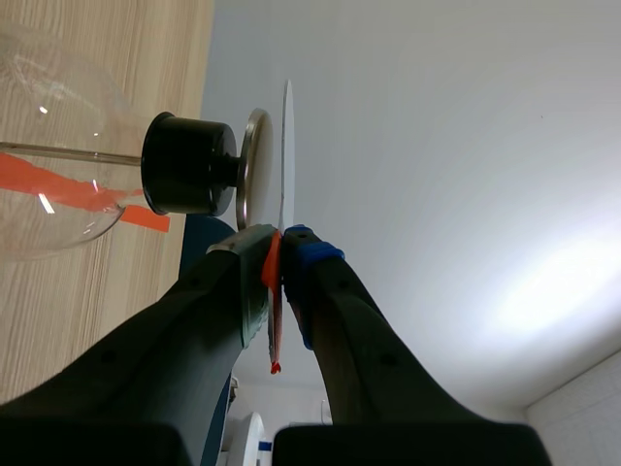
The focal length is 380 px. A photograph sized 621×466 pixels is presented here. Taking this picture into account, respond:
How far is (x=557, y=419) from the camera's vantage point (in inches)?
87.32

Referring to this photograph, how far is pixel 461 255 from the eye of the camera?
4.675 feet

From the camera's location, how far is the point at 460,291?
1607 millimetres

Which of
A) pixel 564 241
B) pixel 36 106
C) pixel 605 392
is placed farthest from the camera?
pixel 605 392

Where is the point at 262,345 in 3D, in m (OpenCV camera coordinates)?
(-0.313, 0.665, 2.208)

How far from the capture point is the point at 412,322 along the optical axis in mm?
1828

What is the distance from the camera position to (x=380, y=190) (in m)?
1.21

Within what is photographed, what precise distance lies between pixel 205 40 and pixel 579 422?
2585mm

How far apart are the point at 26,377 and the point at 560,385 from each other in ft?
8.84

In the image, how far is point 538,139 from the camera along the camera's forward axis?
1.04 metres

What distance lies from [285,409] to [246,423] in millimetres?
426

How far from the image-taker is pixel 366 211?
1.28 m

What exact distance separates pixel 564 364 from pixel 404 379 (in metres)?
2.48

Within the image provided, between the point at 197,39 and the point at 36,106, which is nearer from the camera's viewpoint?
the point at 36,106

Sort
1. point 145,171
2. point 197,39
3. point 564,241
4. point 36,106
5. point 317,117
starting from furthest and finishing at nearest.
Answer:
point 564,241, point 317,117, point 197,39, point 36,106, point 145,171

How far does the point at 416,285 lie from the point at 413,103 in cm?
83.7

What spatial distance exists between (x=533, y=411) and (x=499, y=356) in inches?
30.39

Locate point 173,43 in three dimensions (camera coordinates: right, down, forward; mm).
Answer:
(-166, -217, 436)

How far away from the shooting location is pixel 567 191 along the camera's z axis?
1169 millimetres

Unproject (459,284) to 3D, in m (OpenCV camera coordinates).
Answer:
(0.592, 0.224, 1.568)

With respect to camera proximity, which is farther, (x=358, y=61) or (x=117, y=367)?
(x=358, y=61)

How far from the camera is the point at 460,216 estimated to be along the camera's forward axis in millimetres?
1275

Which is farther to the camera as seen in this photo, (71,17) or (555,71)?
(555,71)
